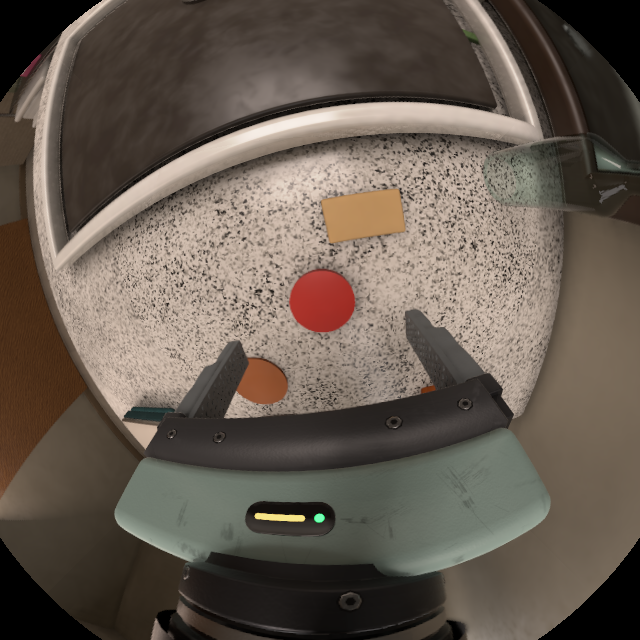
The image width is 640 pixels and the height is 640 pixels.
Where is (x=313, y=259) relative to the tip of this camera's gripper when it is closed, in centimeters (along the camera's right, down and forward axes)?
(-0.7, -6.7, 5.3)

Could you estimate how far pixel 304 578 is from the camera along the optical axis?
2.0 cm

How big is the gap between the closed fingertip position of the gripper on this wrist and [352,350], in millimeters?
99

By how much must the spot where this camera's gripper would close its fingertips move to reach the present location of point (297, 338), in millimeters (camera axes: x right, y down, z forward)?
(-25, 6, 87)

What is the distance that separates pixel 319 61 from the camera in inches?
4.40

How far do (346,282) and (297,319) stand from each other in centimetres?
5.7

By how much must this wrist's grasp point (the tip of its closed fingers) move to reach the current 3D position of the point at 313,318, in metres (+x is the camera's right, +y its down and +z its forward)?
(-0.007, -0.014, 0.064)

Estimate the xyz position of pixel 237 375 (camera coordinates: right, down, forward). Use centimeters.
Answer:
(-5.3, 3.5, 13.9)

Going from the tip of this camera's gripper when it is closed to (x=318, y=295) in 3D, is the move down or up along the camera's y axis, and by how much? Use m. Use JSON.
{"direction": "up", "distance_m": 0.034}

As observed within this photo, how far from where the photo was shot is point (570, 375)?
185 mm

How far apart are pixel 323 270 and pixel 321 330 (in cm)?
5.8

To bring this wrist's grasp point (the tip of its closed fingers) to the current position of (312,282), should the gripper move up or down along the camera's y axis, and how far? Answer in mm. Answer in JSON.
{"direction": "up", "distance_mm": 45}

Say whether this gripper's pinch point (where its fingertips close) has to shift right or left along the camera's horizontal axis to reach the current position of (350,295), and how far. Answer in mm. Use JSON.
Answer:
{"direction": "right", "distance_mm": 26}

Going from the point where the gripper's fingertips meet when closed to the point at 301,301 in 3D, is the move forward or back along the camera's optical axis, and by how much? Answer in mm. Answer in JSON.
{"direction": "forward", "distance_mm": 57}

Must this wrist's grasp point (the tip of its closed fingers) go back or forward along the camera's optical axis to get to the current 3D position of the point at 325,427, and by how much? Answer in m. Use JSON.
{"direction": "back", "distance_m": 0.094}

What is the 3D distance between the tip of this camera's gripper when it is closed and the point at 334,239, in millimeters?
92

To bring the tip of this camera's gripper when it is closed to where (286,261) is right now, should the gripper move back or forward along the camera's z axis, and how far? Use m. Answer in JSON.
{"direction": "forward", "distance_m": 0.054}

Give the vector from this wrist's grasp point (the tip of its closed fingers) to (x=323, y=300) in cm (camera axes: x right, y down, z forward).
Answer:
(0.2, -3.0, 5.6)

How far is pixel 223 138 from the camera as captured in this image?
12.8cm

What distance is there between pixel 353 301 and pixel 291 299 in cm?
5.6
